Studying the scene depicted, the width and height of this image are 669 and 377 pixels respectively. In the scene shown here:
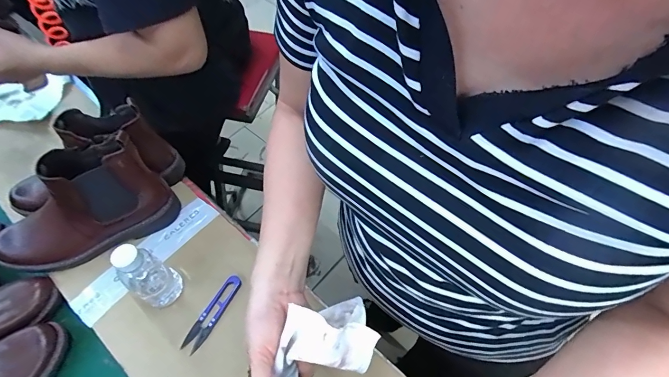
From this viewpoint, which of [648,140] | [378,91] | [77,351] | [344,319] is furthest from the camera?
[77,351]

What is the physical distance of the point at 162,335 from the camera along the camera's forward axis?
527 mm

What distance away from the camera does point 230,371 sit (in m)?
0.502

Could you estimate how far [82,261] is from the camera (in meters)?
0.586

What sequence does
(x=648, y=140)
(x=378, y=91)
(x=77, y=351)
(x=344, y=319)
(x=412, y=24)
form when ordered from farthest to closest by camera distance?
(x=77, y=351)
(x=344, y=319)
(x=378, y=91)
(x=412, y=24)
(x=648, y=140)

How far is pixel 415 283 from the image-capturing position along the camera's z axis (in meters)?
0.331

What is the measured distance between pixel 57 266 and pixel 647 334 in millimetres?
735

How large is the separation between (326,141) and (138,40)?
0.403 metres

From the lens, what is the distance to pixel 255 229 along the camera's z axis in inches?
55.23

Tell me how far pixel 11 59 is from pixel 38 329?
0.412 metres

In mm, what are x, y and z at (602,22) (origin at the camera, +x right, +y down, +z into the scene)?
(113, -70, 156)

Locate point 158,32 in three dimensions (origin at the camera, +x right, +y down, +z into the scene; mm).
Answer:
(-256, -227, 537)

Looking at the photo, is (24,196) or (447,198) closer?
(447,198)

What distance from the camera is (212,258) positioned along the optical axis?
594 millimetres

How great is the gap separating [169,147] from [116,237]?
168 mm

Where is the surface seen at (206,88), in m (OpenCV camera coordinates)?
(-0.251, -0.195, 0.719)

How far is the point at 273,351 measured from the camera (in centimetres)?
35.4

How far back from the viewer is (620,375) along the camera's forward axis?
0.936 feet

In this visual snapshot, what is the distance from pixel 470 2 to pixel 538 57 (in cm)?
4.2

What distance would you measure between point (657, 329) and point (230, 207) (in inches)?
52.91

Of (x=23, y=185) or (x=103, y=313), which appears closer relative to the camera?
(x=103, y=313)

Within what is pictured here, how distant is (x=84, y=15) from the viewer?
24.56 inches

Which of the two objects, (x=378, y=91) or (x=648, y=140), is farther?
(x=378, y=91)
